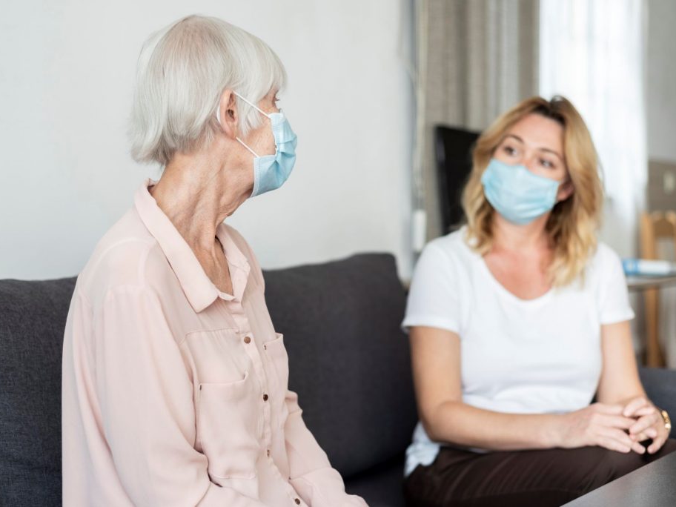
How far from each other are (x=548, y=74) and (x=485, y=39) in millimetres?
742

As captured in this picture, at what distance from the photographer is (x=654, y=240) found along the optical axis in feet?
14.1

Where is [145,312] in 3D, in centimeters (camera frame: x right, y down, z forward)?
(-24, 7, 99)

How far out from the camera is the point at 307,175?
7.64 feet

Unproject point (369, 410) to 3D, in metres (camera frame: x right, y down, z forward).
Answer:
(0.07, 0.37, 1.86)

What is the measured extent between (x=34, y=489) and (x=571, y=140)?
4.59 ft

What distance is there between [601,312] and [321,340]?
0.66 meters

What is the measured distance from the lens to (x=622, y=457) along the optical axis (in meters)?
1.54

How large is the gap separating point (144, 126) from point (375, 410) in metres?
1.01

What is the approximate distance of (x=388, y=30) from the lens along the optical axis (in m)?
2.64

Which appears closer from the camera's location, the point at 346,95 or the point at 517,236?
the point at 517,236

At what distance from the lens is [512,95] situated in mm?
3253

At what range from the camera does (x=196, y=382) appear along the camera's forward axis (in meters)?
1.05

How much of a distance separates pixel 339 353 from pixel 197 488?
0.84m

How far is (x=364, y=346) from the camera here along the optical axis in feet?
6.23

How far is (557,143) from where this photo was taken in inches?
76.0

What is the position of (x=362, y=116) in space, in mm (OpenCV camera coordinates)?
(80, -444, 2551)

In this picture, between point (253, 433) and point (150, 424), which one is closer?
point (150, 424)

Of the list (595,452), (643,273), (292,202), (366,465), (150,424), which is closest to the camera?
(150,424)

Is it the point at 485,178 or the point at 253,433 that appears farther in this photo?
the point at 485,178

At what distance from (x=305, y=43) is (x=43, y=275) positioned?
1.08 m

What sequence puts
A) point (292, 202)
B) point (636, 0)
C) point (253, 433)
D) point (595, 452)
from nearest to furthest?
point (253, 433) < point (595, 452) < point (292, 202) < point (636, 0)

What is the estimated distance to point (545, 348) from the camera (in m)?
1.76
